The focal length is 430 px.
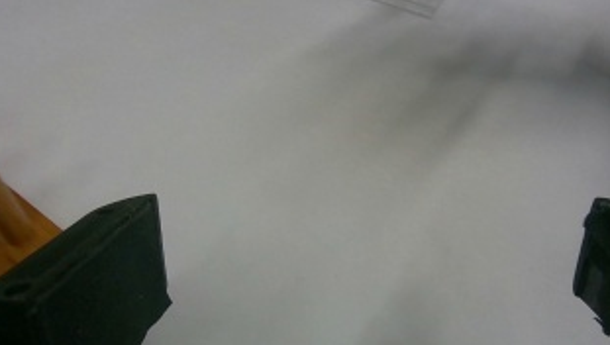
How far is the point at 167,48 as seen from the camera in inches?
12.07

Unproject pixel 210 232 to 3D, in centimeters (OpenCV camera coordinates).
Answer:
(-4.4, 2.8, 20.0)

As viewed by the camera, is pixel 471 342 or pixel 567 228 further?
pixel 567 228

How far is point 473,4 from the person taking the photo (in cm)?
40.1

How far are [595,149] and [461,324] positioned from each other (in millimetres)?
167

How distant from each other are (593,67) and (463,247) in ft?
0.781

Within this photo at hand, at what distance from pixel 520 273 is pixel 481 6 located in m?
0.295

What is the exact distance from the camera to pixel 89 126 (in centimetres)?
24.5

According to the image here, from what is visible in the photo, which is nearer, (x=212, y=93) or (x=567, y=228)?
(x=567, y=228)

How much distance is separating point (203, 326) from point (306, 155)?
11.0 cm

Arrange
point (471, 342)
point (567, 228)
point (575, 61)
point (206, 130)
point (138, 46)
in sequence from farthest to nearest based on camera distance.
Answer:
point (575, 61), point (138, 46), point (206, 130), point (567, 228), point (471, 342)

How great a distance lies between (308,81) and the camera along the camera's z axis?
0.293 m

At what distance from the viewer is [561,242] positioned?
0.207 m

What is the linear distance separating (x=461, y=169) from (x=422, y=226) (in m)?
0.053

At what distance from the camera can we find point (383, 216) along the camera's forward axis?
21.3 centimetres

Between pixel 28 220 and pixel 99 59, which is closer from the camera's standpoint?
pixel 28 220

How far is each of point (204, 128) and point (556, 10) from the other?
1.187 ft

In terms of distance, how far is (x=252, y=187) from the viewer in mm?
222

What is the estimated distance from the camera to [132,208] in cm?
8.1

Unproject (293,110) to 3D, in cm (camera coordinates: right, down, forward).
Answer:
(-0.7, -3.8, 26.9)

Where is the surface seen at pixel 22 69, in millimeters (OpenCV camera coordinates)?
(-174, -63, 276)

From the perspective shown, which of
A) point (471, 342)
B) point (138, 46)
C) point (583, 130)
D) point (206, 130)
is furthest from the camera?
point (138, 46)

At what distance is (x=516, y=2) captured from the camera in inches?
16.17
